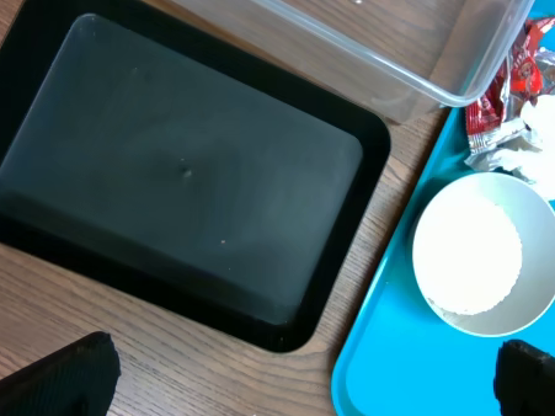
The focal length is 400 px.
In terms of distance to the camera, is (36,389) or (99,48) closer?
(36,389)

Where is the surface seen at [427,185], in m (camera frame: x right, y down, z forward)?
(0.125, -0.019, 0.323)

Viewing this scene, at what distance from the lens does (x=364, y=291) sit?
32.3 cm

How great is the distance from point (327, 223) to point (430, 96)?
127 mm

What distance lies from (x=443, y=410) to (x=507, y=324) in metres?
0.094

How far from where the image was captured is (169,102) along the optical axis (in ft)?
1.050

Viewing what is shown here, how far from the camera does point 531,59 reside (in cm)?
30.7

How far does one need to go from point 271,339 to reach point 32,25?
28.3cm

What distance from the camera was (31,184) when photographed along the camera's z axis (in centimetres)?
31.3

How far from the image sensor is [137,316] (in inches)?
12.40

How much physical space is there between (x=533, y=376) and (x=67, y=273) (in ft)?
1.042

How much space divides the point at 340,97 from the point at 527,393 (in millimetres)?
251

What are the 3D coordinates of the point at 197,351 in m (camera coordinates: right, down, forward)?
(-0.062, 0.112, 0.316)

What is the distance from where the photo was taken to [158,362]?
0.314 meters

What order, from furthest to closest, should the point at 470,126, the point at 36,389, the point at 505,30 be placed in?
the point at 470,126, the point at 505,30, the point at 36,389

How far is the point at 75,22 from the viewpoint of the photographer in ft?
1.046

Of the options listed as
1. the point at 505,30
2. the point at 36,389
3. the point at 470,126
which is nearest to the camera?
the point at 36,389

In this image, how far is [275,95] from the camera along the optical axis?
32.2 centimetres

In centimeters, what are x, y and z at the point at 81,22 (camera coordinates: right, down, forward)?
(-15.0, -14.2, 31.9)

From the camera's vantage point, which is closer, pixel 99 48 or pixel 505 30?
pixel 505 30

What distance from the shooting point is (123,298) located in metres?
0.315

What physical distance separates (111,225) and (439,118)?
28.1 cm

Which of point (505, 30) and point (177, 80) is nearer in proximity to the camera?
point (505, 30)
